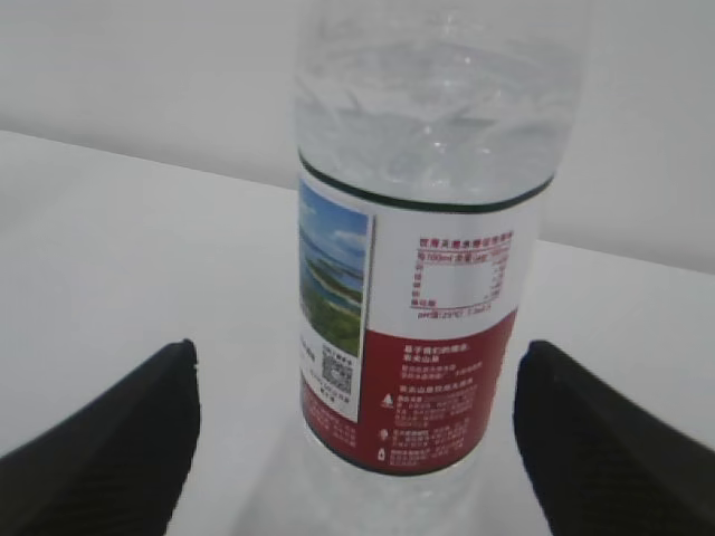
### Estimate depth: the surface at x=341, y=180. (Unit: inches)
4.3 inches.

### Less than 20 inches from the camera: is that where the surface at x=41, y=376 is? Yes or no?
Yes.

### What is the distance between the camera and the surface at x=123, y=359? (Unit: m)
0.232 metres.

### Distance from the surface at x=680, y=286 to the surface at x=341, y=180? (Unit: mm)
244 millimetres.

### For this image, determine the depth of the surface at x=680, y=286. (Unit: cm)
28.3 centimetres.

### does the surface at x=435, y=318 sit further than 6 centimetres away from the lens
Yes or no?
Yes.

